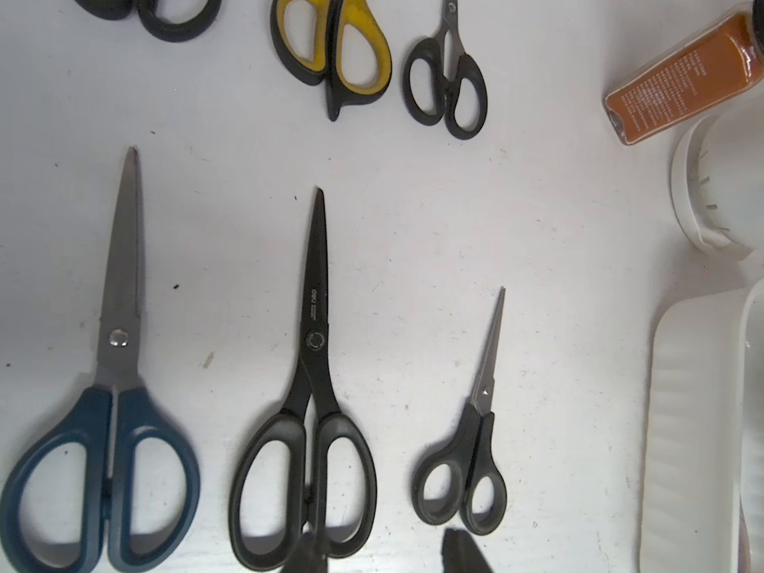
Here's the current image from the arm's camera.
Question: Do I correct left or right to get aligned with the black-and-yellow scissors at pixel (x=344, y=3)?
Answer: left

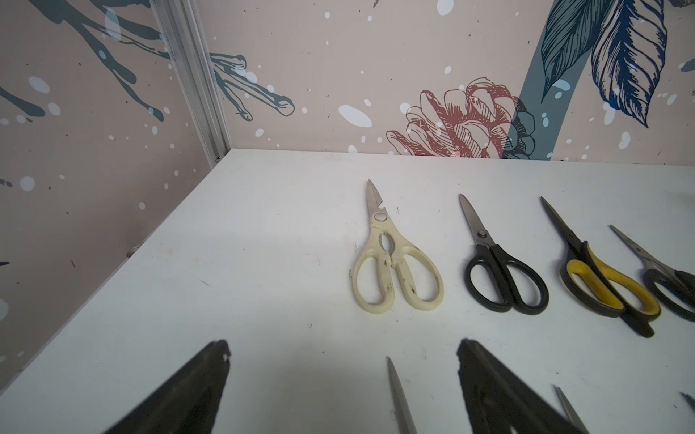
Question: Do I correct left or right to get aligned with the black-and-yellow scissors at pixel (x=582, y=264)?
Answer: right

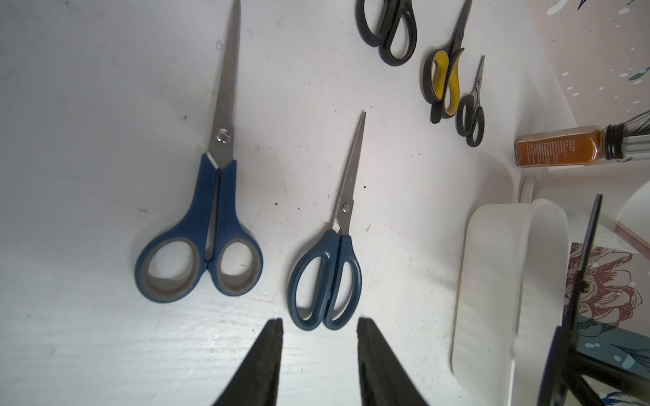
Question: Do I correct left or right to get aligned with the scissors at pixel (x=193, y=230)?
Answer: left

